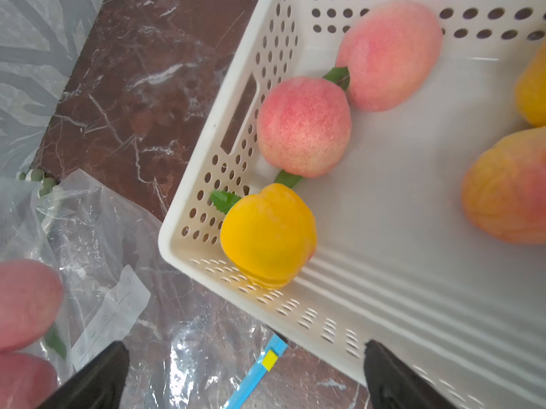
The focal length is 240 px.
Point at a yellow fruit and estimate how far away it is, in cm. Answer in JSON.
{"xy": [268, 236], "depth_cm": 16.5}
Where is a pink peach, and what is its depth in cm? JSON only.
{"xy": [303, 127], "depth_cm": 17.1}
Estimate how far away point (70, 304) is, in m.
0.317
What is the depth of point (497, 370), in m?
0.160
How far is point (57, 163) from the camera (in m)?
0.396
